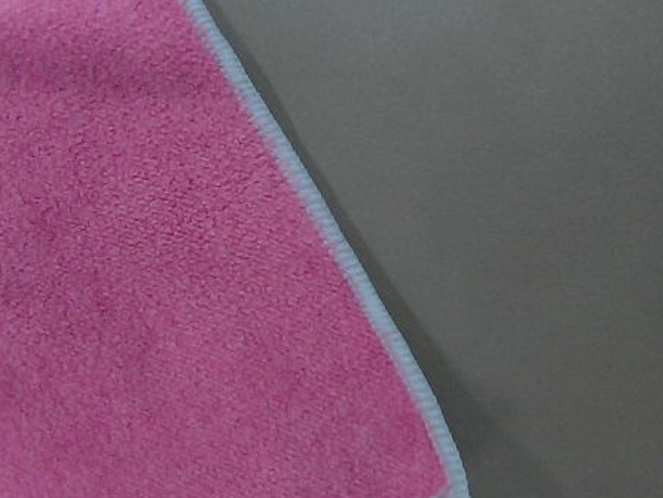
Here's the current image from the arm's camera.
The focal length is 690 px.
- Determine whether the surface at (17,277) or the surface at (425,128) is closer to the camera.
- Depth-wise, of the surface at (17,277) and the surface at (425,128), the nearer is the surface at (425,128).
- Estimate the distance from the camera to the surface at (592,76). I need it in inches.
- From where the picture was taken, the surface at (592,76) is about 7.5 in away.
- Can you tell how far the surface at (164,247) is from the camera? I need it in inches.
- The scene depth at the surface at (164,247) is 8.6 in.
